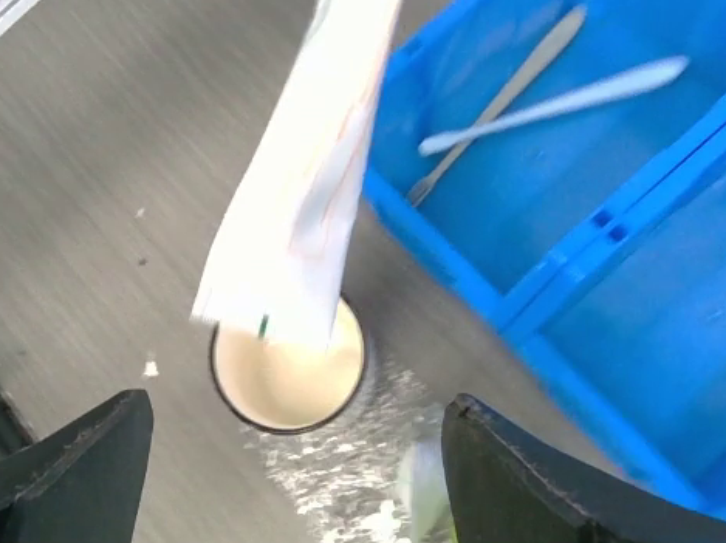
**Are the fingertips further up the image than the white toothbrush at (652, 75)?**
No.

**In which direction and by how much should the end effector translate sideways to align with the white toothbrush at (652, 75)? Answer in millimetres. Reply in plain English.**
Seen from the wrist camera, the white toothbrush at (652, 75) is offset from the fingertips by 235 mm right.

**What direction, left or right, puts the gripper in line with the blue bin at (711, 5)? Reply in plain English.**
From the hand's current position, the blue bin at (711, 5) is to the right.

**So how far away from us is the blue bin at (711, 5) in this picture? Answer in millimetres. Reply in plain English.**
From the viewpoint of this photo, the blue bin at (711, 5) is 393 mm away.

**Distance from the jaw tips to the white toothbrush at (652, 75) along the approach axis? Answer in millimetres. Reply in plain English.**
Looking down the gripper's axis, the fingertips are behind the white toothbrush at (652, 75) by 328 mm.

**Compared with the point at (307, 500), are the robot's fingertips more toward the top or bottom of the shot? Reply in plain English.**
The robot's fingertips are closer to the top edge than the point at (307, 500).

